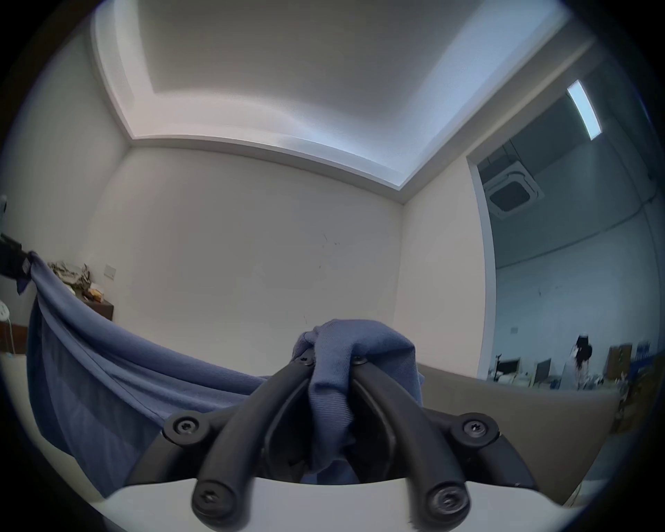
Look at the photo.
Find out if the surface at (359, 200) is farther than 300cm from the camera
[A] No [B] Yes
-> [A]
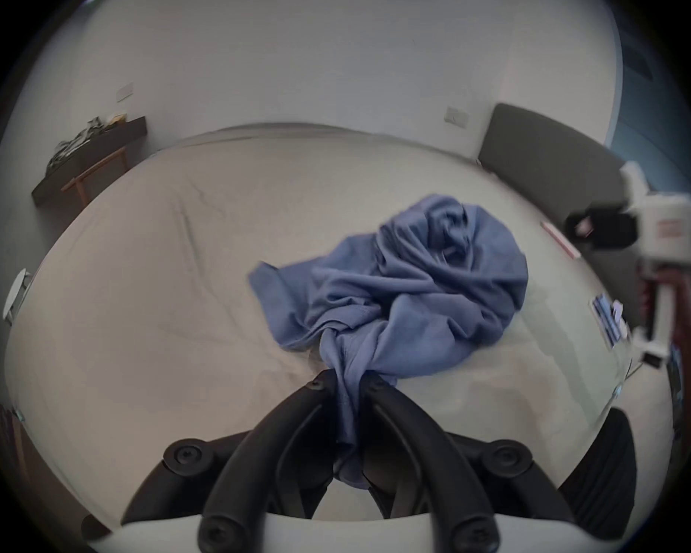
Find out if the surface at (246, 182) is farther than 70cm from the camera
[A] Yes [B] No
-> [B]
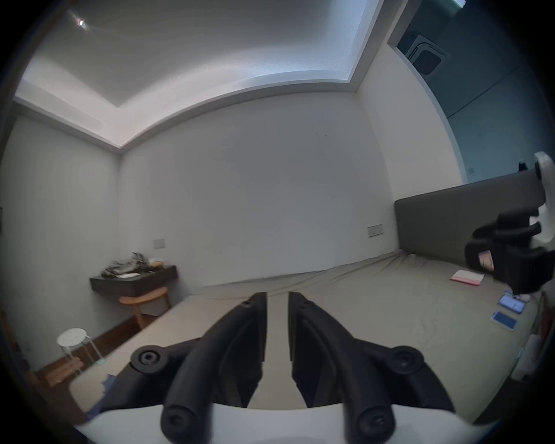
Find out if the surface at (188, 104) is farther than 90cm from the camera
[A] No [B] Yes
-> [B]
